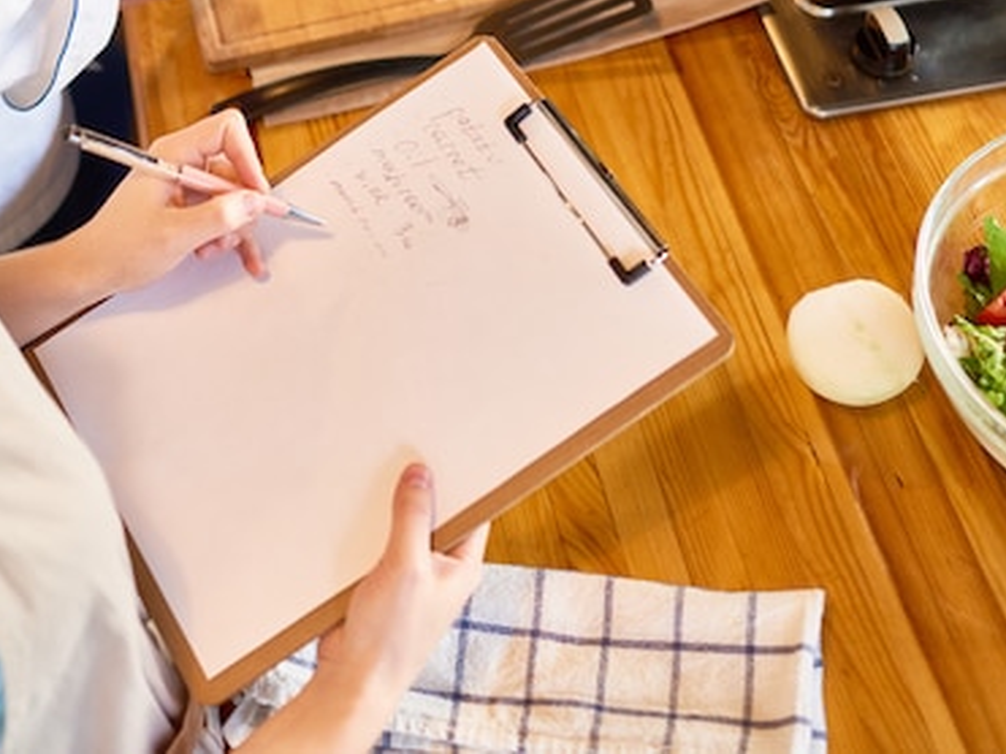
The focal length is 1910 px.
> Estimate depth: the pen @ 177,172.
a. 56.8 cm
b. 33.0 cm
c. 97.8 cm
c. 97.8 cm
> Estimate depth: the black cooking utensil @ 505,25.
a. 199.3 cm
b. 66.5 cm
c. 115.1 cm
c. 115.1 cm
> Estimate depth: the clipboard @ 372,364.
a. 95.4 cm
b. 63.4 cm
a. 95.4 cm
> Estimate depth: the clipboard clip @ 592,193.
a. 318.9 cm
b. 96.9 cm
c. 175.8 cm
b. 96.9 cm
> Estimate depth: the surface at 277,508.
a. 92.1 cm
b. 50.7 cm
a. 92.1 cm
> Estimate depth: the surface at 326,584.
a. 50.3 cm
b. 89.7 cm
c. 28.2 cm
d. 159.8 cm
b. 89.7 cm
